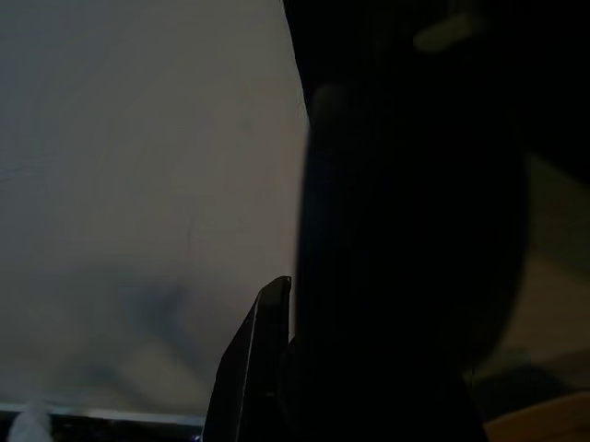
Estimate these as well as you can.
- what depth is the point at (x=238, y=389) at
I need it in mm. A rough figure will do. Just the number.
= 71
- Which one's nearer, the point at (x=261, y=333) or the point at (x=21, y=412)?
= point at (x=261, y=333)
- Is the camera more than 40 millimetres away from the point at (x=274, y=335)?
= yes
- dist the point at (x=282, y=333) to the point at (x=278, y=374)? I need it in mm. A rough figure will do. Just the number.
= 12
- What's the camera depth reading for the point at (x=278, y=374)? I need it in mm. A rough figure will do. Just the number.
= 73
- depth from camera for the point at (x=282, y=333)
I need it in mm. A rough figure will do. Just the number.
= 84
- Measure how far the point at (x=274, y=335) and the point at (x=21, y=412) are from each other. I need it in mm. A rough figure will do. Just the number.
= 866
